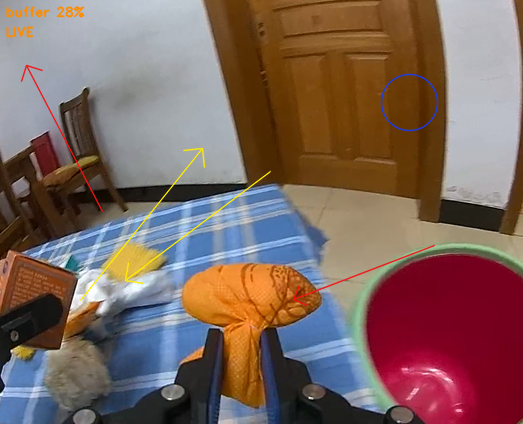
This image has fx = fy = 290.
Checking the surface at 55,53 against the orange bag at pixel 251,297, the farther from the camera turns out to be the surface at 55,53.
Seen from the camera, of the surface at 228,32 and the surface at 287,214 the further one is the surface at 228,32.
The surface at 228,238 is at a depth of 0.36 meters.
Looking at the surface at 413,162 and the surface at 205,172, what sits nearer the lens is the surface at 413,162.
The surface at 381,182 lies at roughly 1.48 meters from the camera.
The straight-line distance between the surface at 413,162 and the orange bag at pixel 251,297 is 1.48 meters.
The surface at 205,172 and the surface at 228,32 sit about 0.80 meters from each other.
